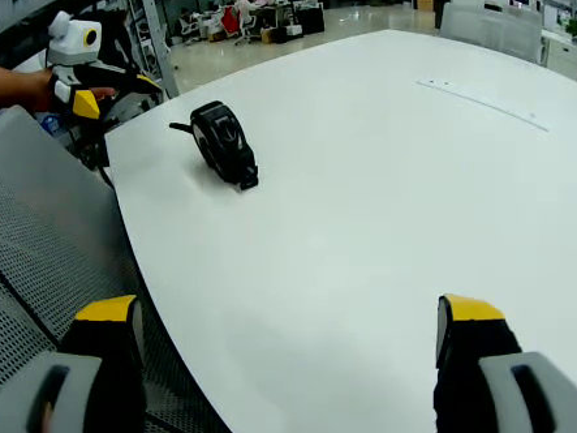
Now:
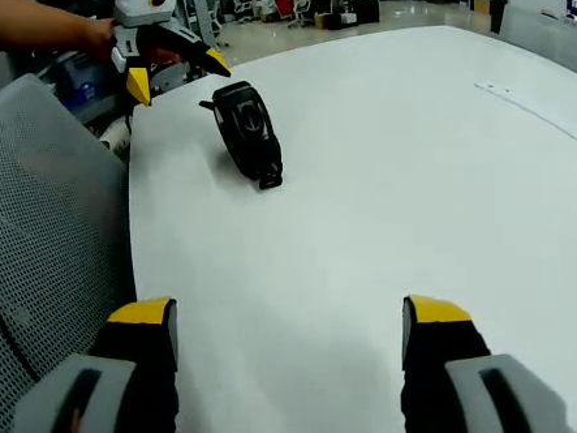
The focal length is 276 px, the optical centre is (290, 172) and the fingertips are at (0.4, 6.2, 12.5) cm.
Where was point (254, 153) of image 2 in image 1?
[232, 160]
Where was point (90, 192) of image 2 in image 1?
[84, 211]
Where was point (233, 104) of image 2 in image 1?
[212, 121]
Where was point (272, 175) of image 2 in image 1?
[250, 177]
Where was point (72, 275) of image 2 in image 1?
[81, 289]
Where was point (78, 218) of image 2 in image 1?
[78, 236]
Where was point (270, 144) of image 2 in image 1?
[244, 151]
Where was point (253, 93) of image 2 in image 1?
[226, 110]
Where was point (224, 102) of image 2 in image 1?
[203, 119]
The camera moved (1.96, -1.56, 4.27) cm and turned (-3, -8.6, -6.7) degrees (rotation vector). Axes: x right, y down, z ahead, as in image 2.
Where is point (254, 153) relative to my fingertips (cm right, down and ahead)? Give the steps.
In image 1: (232, 160)
Lens distortion: small
With the camera's turn undone = (232, 160) rotated by (3, 8.6, 6.7) degrees = (277, 142)
Shift in x = 277 − 254 = 23 px
Pixels from centre = 277 − 290 = -13 px
Depth = (focal length × move right − pixels from centre × move ahead) / shift = (276 × 1.96 − (-13) × 4.27) / 23 = (540.96 − (-55.51)) / 23 = 596.47 / 23 = 25.9 cm
Right of the camera = (x − centre x) × depth / focal length = (254 − 290) × 25.9 / 276 = -3.4 cm
Down from the camera = (y − centre y) × depth / focal length = (153 − 172) × 25.9 / 276 = -1.8 cm
Offset = (right, down, depth) − fingertips = (-3.4, -1.8, 25.9) − (0.4, 6.2, 12.5) = (-3.8, -8.0, 13.4) cm
Between the fingers? no
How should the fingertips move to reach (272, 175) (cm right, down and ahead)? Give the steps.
In image 1: (250, 177)
Lens distortion: small
With the camera's turn undone = (250, 177) rotated by (3, 8.6, 6.7) degrees = (292, 160)
Shift in x = 292 − 272 = 20 px
Pixels from centre = 292 − 290 = 2 px
Depth = (focal length × move right − pixels from centre × move ahead) / shift = (276 × 1.96 − 2 × 4.27) / 20 = (540.96 − 8.54) / 20 = 532.42 / 20 = 26.6 cm
Right of the camera = (x − centre x) × depth / focal length = (272 − 290) × 26.6 / 276 = -1.7 cm
Down from the camera = (y − centre y) × depth / focal length = (175 − 172) × 26.6 / 276 = 0.3 cm
Offset = (right, down, depth) − fingertips = (-1.7, 0.3, 26.6) − (0.4, 6.2, 12.5) = (-2.1, -5.9, 14.1) cm
Between the fingers? no
